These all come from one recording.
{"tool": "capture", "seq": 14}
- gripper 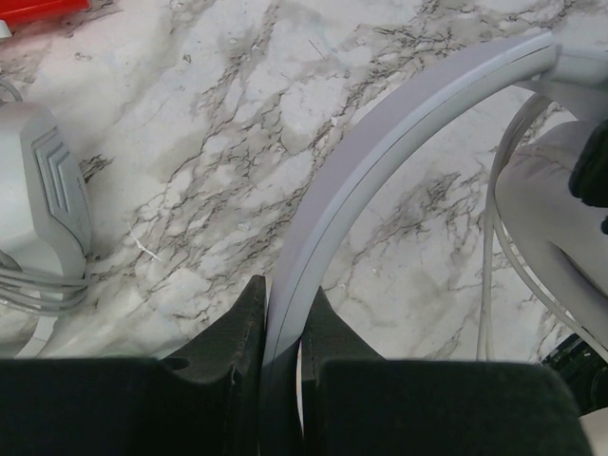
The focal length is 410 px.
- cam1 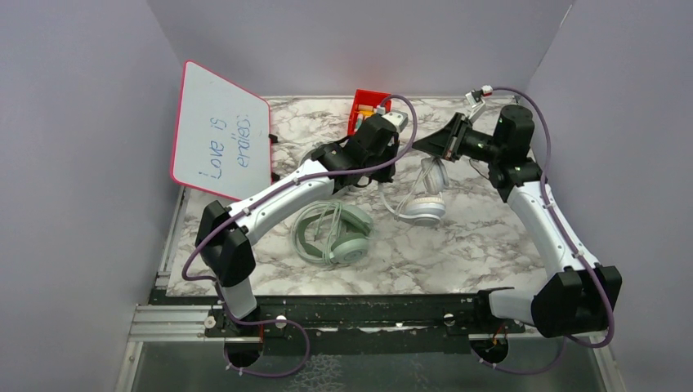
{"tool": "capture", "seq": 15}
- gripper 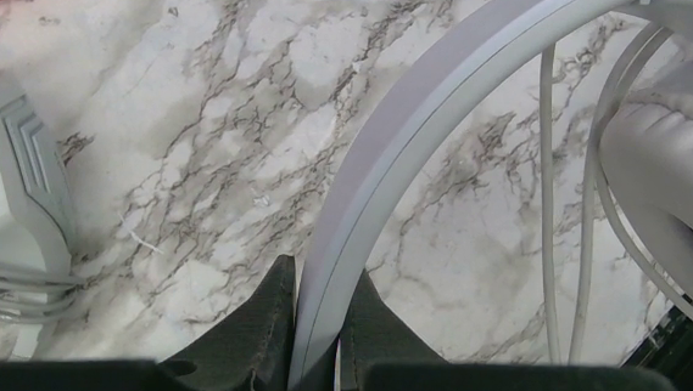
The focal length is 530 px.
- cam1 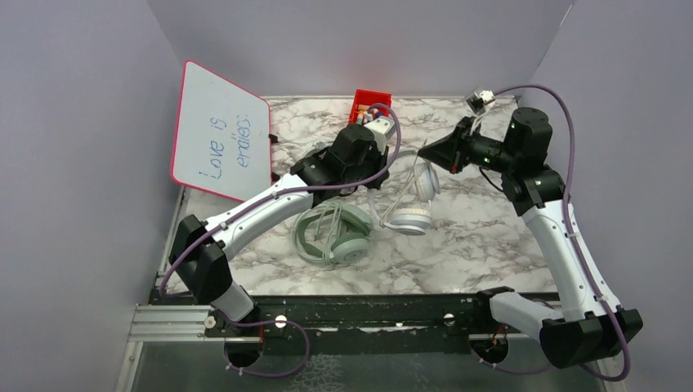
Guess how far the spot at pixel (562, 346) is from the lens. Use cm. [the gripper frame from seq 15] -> 40.0 cm
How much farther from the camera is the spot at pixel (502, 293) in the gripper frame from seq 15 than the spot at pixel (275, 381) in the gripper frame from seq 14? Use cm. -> 30.0 cm
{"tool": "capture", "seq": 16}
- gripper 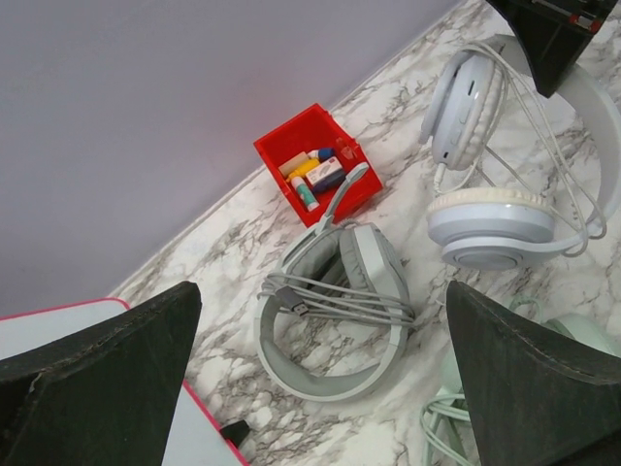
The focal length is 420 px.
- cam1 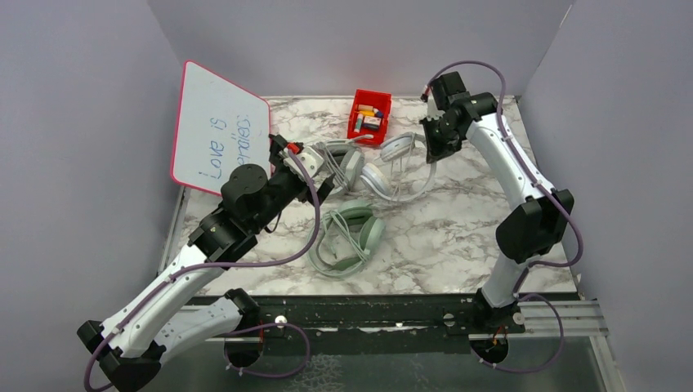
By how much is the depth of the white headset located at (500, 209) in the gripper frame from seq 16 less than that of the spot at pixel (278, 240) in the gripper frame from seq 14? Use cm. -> 7.8 cm
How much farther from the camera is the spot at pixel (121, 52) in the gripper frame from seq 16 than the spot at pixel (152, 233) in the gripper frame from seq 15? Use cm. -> 21.0 cm
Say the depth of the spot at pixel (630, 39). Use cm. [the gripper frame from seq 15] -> 45.3 cm
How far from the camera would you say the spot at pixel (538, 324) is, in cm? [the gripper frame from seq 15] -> 39.8 cm
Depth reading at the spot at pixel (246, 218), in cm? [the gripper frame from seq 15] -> 35.8 cm
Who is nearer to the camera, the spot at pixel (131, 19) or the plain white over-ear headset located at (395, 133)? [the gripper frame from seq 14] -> the plain white over-ear headset located at (395, 133)
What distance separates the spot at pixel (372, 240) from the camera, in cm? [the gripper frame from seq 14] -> 37.2 cm
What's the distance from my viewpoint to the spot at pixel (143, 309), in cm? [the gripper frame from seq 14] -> 33.0 cm
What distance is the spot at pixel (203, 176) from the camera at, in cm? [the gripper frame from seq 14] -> 34.2 cm
